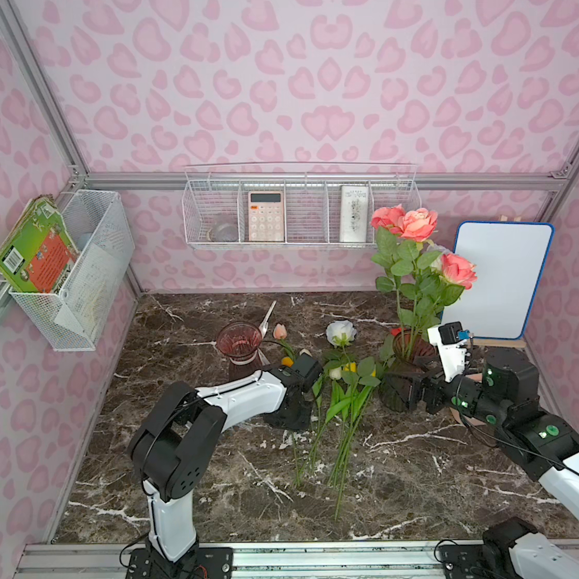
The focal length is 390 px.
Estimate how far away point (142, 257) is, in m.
1.179
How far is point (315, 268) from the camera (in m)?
1.207
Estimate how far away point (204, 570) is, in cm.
74.2
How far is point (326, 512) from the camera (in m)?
0.819
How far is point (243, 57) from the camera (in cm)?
79.5
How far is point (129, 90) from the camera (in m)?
0.834
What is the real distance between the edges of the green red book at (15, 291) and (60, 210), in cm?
18.6
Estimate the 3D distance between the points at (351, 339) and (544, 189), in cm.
63.2
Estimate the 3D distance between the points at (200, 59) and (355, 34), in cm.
31.9
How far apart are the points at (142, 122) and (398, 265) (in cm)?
66.3
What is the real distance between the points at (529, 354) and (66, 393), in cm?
122.2
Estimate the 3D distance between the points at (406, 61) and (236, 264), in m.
0.683
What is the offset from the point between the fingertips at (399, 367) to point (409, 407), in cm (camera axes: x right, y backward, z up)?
-0.5, 8.6, -5.5
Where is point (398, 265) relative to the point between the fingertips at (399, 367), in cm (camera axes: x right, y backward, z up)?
0.6, -3.4, 19.5
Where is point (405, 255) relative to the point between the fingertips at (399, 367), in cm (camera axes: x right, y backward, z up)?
1.6, -2.1, 21.4
